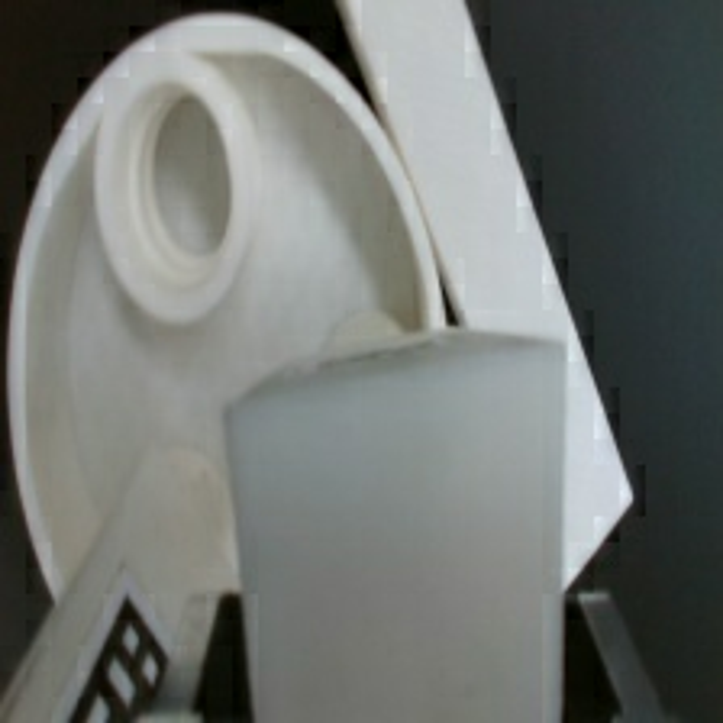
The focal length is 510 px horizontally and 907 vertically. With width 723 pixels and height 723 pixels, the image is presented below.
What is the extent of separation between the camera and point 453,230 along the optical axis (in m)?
0.114

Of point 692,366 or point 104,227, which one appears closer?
point 104,227

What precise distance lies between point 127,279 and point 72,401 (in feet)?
0.122

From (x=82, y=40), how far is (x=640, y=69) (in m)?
0.147

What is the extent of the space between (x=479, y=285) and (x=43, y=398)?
10.6cm

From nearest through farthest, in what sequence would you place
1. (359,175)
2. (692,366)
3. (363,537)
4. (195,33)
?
(363,537) < (195,33) < (359,175) < (692,366)

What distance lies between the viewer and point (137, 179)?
118 mm

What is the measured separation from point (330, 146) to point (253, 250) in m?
0.026

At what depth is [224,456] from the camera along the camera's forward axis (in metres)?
0.140

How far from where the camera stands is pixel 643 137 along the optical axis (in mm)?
144

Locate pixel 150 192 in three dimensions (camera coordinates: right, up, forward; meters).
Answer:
(-0.053, 0.022, 0.124)

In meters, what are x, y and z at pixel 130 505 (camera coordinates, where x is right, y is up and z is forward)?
(-0.050, -0.018, 0.108)

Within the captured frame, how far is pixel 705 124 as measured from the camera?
145 millimetres

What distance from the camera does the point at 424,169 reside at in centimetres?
11.1

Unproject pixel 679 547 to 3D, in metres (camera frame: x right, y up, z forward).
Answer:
(0.101, -0.035, 0.166)

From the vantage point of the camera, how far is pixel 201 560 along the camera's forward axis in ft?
0.383

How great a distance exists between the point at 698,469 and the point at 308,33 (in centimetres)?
14.1

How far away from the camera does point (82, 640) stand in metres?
0.090

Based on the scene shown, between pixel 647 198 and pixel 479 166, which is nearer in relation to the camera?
pixel 479 166

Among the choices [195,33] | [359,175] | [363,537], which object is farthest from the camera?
[359,175]

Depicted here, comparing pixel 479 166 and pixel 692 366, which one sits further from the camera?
pixel 692 366

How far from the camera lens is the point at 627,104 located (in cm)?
14.3

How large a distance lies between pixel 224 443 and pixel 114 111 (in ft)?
0.183
